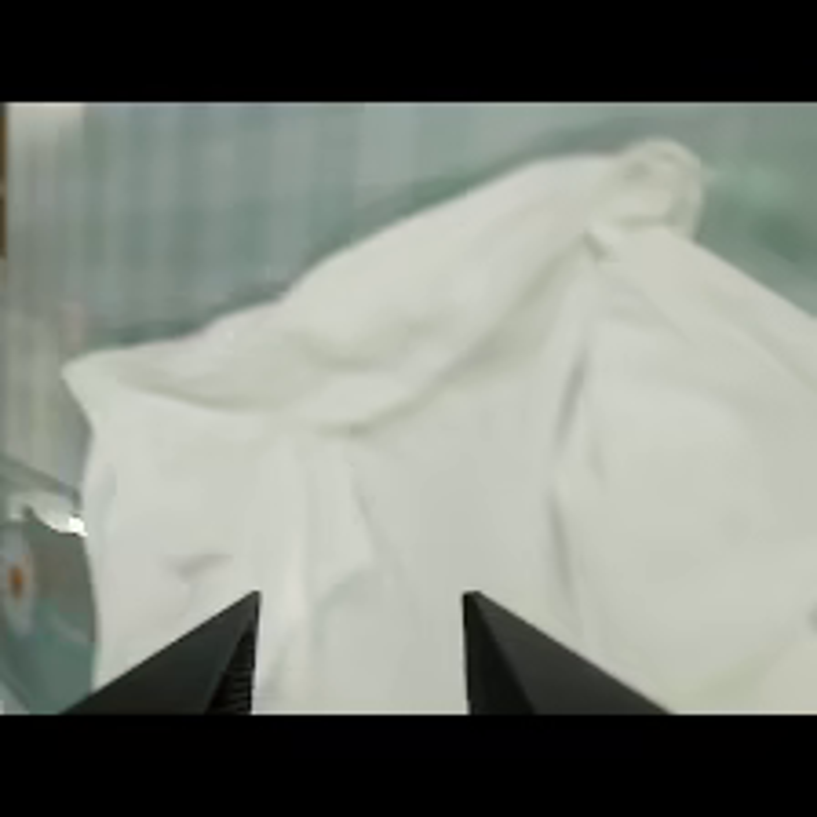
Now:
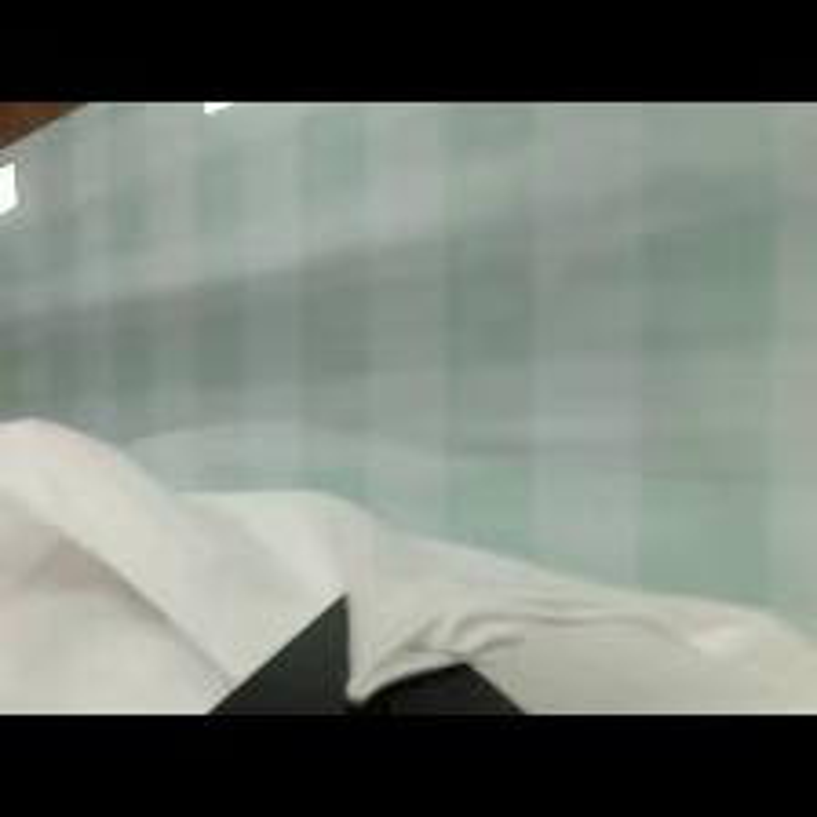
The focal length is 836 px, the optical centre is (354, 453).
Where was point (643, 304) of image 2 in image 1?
out of view
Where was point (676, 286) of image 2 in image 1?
out of view
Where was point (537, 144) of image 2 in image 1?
out of view
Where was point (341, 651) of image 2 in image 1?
on the gripper
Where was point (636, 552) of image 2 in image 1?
out of view
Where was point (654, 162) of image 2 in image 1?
out of view
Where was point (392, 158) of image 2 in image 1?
out of view
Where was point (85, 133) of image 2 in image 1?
out of view
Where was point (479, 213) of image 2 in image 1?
out of view
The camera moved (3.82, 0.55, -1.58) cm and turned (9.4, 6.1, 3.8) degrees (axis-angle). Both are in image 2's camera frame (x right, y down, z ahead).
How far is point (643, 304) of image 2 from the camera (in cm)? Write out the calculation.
Same point in image 1: out of view, so can't triangulate
Depth: about 26.3 cm
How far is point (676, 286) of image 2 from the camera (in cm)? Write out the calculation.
Same point in image 1: out of view, so can't triangulate
Depth: about 25.6 cm
